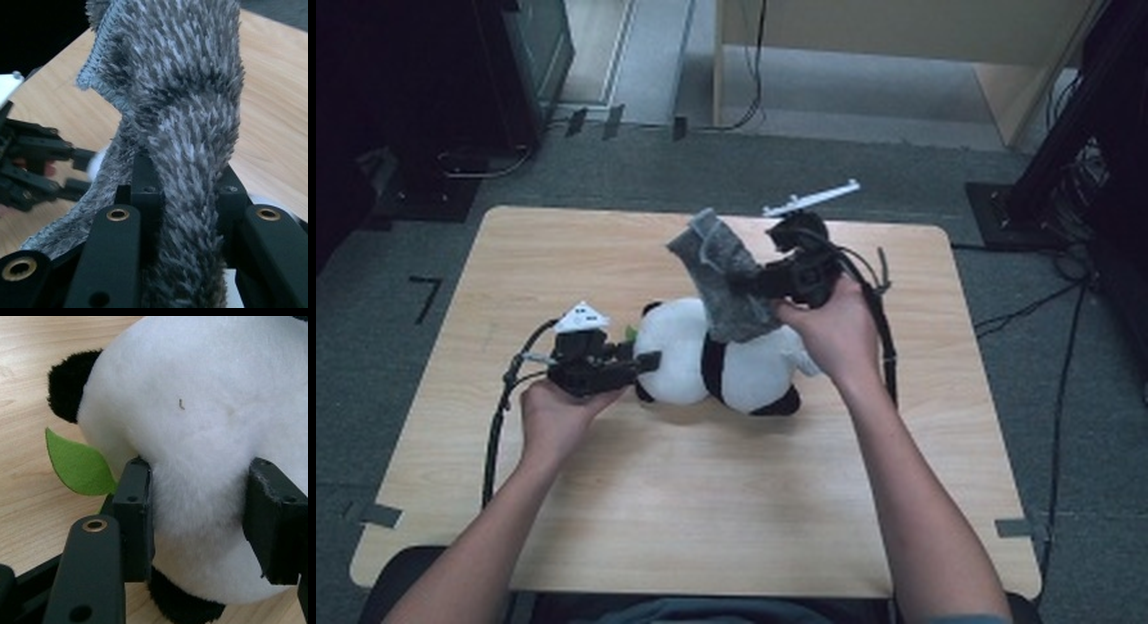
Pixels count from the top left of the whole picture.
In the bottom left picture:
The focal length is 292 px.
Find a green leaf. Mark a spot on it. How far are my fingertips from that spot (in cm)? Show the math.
Where the fingertips would meet: pixel (194, 480), depth ≈ 11.2 cm
Green leaf: pixel (79, 462), depth ≈ 11.8 cm
Ahead = object depth - fingertip depth = 11.8 - 11.2 = 0.6 cm
Right of the fingertips ≈ -4.6 cm
Down from the fingertips ≈ -0.7 cm
Distance = sqrt(ahead^2 + right^2 + down^2) = sqrt(0.6^2 + (-4.6)^2 + (-0.7)^2) = 4.7 cm
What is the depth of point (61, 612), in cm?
4.7
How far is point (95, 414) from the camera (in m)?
0.105
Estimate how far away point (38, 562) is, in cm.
14.1
